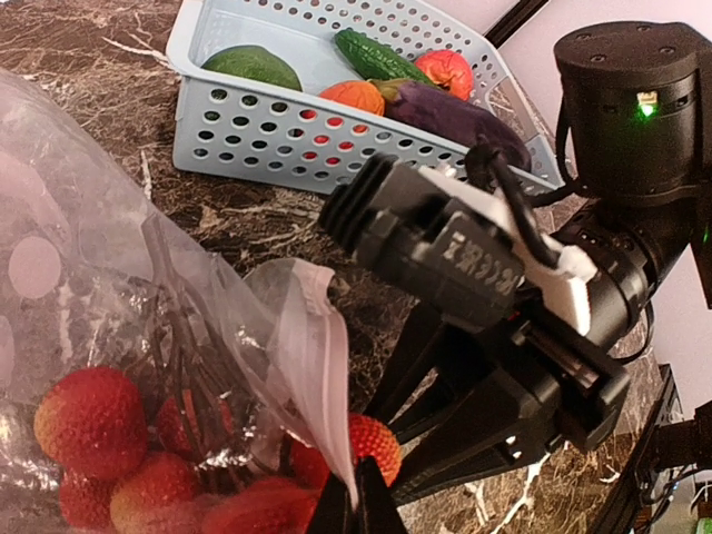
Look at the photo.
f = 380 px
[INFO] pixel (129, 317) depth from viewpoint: 14.9 cm
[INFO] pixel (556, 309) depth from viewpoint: 11.8 cm
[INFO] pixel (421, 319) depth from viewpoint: 15.1 cm
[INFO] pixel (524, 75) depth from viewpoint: 65.4 cm
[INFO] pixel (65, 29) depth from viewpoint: 19.8 cm
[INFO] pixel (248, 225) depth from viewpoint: 21.9 cm
